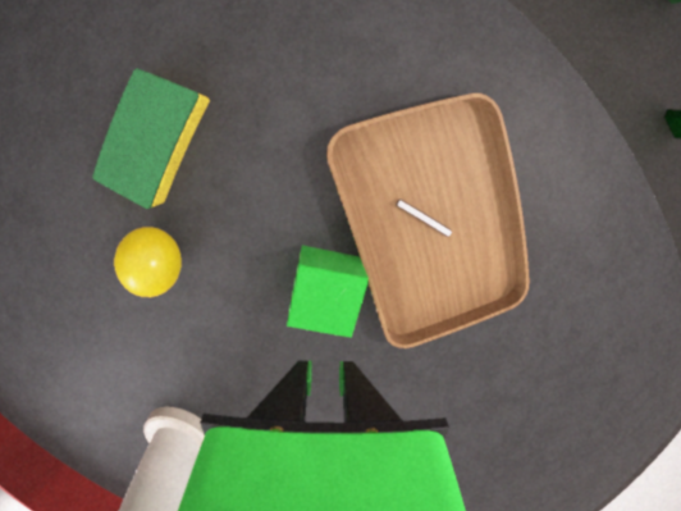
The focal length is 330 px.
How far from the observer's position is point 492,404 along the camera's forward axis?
1.127ft

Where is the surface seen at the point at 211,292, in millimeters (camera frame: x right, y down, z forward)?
(-114, 33, 274)

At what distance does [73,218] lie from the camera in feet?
0.788

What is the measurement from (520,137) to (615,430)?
2.038ft

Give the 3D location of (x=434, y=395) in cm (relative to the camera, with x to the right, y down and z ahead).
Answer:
(10.6, 15.3, 32.9)

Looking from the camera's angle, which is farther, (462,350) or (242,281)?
(462,350)

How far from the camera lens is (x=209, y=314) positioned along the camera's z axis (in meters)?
0.280

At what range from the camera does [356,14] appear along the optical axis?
0.694ft

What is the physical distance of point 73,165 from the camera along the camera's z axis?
22.5cm

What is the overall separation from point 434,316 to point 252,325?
169 mm

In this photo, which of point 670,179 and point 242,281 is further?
point 670,179

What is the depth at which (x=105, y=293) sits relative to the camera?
26.6 cm

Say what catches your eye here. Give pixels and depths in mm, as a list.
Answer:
- ball (147, 261): 208 mm
- tray (448, 187): 257 mm
- cube (327, 292): 227 mm
- sponge (149, 137): 202 mm

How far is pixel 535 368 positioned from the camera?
0.332 meters

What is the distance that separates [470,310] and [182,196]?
0.280 metres

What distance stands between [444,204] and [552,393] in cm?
31.8

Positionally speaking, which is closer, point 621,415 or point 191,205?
point 191,205

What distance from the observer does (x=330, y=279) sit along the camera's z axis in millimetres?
225
